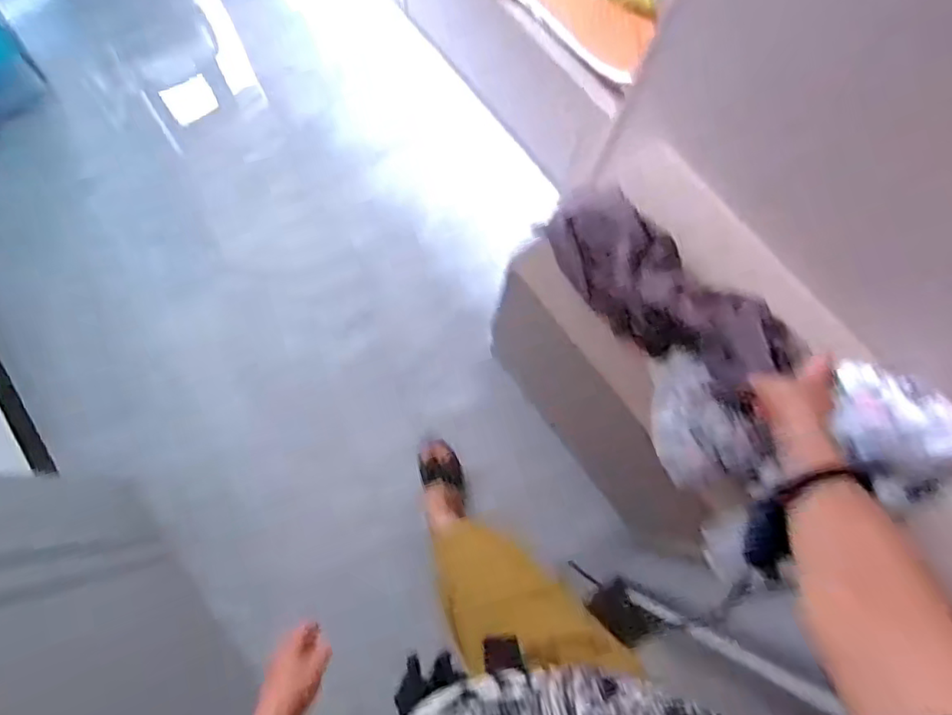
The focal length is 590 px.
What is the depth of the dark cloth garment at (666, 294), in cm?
86.0
